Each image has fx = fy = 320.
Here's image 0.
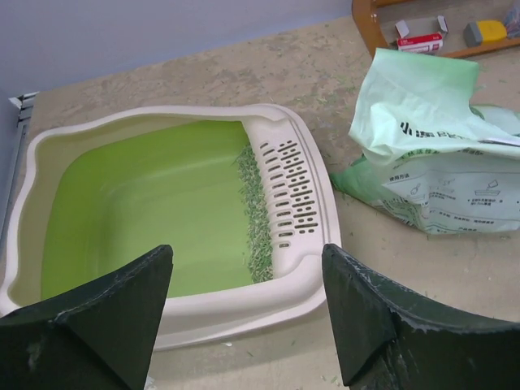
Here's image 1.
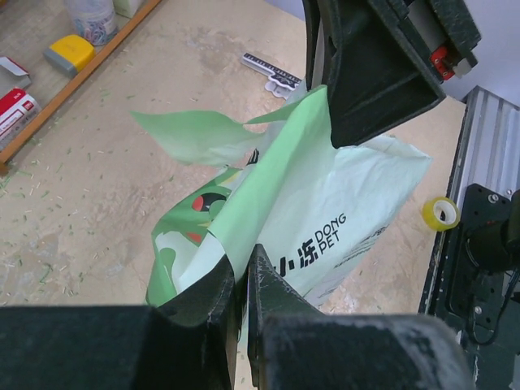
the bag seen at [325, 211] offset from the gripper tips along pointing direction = 3.5 cm
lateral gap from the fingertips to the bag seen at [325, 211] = right 4.4 cm
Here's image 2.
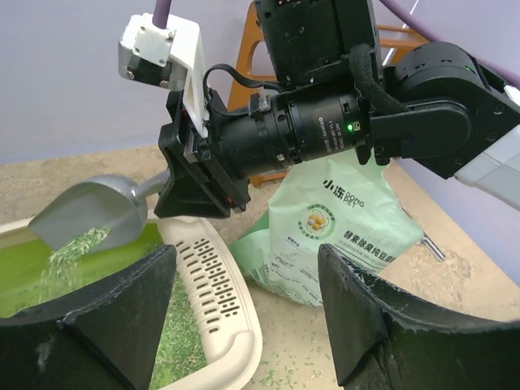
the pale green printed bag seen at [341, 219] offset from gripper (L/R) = right 11.0 cm
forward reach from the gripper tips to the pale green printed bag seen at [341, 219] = 17.3 cm
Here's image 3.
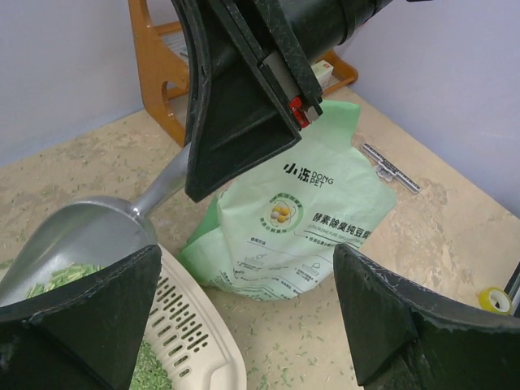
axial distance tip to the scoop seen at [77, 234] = 5.7 cm
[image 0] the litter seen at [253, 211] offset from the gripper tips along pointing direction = 20.5 cm
